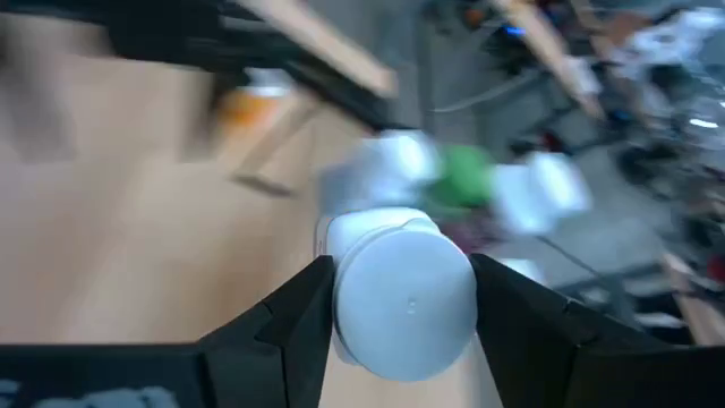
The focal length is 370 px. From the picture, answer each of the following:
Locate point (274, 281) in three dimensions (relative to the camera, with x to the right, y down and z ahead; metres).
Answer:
(-0.096, 0.080, 0.392)

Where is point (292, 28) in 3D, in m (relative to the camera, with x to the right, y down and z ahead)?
(-0.109, -0.271, 0.557)

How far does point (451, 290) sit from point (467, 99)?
3.187 m

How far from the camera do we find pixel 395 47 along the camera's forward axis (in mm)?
2599

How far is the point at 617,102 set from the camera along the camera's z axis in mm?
3004

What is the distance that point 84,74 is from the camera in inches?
13.63

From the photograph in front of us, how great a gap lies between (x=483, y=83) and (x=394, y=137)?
350.7cm

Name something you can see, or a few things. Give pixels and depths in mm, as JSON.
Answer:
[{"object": "white-capped bottle", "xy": [403, 297], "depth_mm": 92}]

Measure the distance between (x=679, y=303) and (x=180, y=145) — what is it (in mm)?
2621

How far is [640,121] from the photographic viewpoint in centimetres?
300.6

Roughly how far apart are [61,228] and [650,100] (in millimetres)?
3776

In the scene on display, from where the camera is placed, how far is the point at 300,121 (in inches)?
20.09

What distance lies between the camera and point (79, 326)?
0.895ft

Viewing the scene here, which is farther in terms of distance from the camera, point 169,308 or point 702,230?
point 702,230

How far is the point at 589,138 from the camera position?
329.3cm

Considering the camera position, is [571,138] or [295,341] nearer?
[295,341]

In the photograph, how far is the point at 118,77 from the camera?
0.366m
